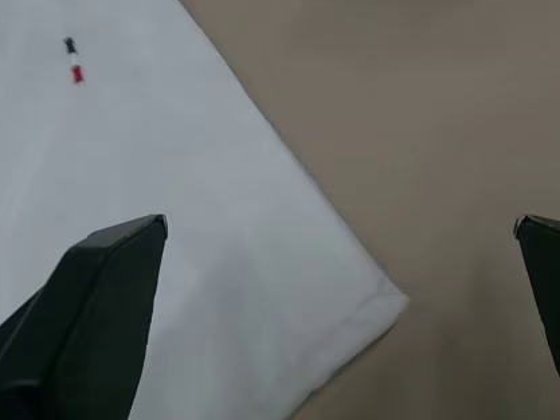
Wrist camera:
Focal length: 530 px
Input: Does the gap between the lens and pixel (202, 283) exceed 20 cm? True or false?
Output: False
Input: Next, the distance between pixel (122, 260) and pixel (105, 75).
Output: 15.2 cm
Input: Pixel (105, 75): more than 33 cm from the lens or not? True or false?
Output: False
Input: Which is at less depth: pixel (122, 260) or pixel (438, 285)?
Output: Pixel (122, 260)
